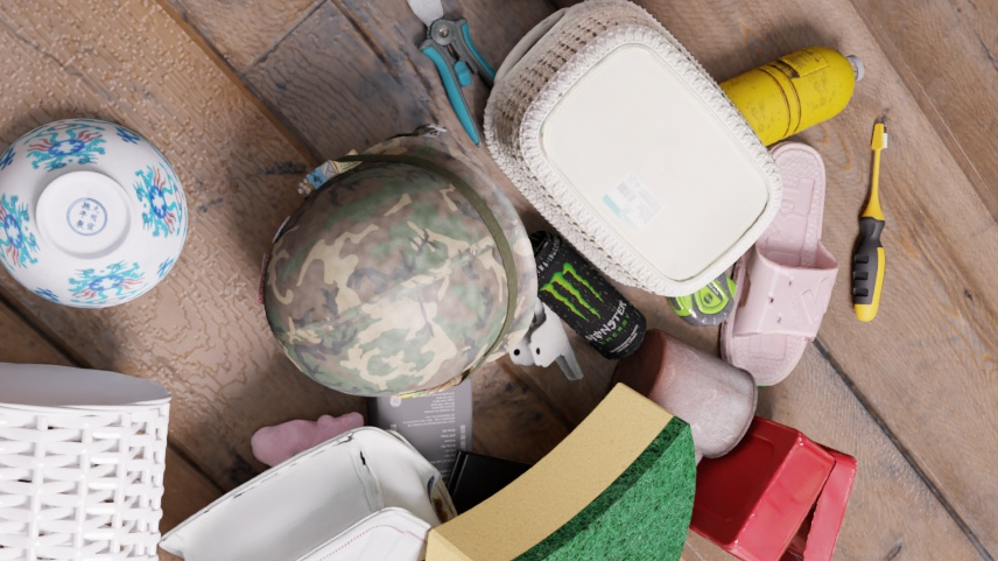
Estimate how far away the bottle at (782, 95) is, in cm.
98.8
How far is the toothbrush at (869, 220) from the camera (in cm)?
107.0
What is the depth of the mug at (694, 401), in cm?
97.9
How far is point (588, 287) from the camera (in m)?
0.915
